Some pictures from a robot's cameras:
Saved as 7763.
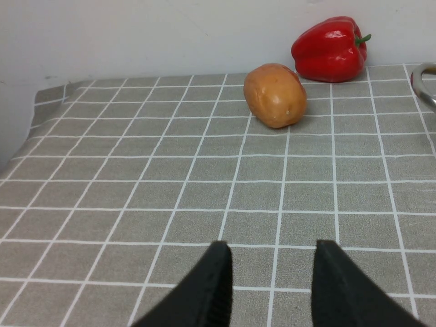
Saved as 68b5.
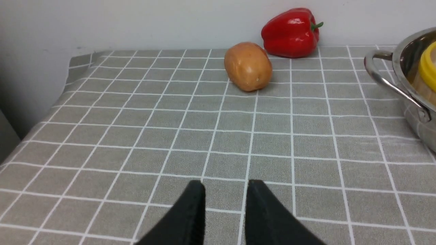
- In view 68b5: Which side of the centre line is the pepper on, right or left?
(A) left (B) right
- (B) right
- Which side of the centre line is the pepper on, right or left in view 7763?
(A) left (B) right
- (B) right
